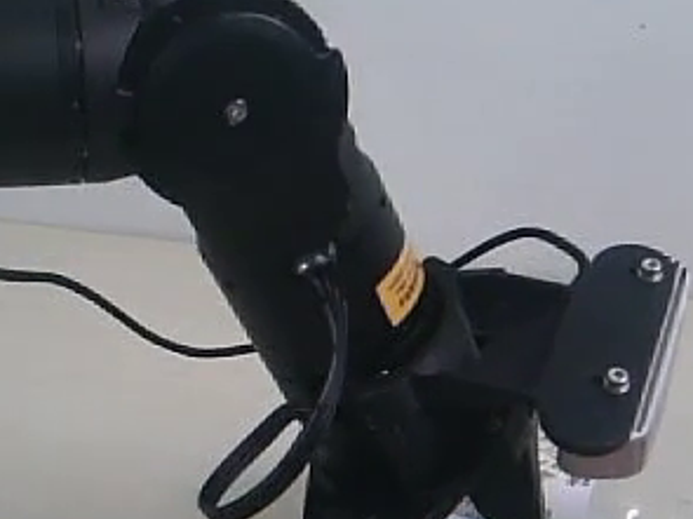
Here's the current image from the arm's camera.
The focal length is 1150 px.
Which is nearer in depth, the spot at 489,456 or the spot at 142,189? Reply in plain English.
The spot at 489,456 and the spot at 142,189 differ in depth, and the closer of them is the spot at 489,456.
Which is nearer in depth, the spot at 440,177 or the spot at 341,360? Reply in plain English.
The spot at 440,177 and the spot at 341,360 differ in depth, and the closer of them is the spot at 341,360.
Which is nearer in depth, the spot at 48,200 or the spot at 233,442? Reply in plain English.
The spot at 48,200 and the spot at 233,442 differ in depth, and the closer of them is the spot at 233,442.
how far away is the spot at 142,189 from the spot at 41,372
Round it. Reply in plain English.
The estimated distance from the spot at 142,189 to the spot at 41,372 is 20 cm.
